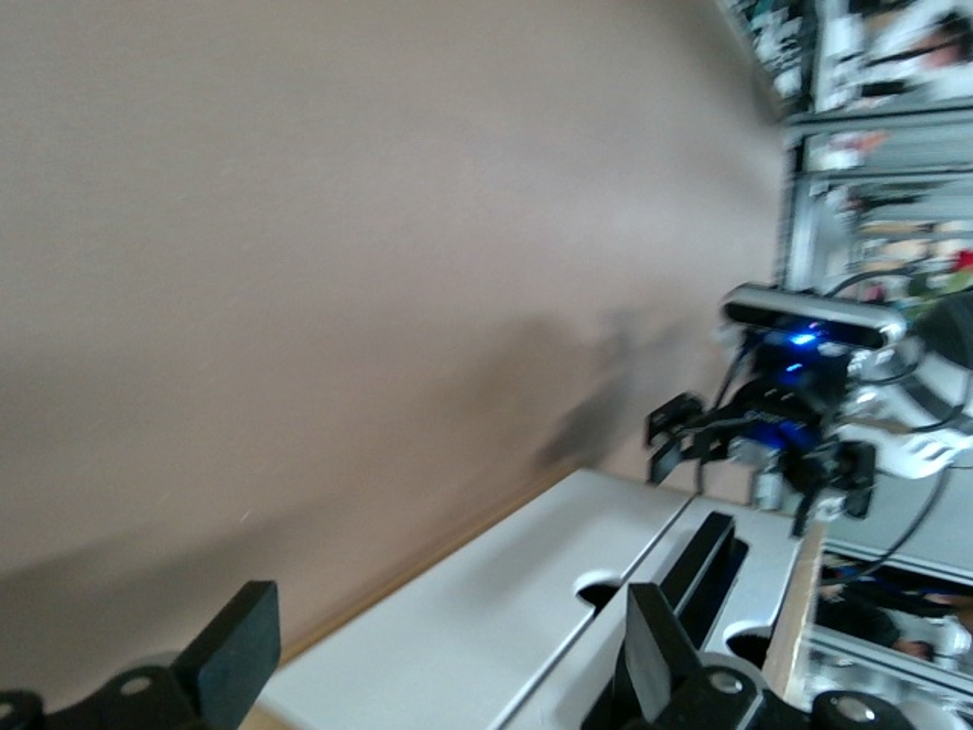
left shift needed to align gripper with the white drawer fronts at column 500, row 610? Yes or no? no
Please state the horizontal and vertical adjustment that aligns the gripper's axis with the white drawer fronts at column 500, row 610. Go 1.5 cm to the right and 8.1 cm down.
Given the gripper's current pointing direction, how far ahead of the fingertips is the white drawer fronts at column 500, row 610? That'd be 14.8 cm.
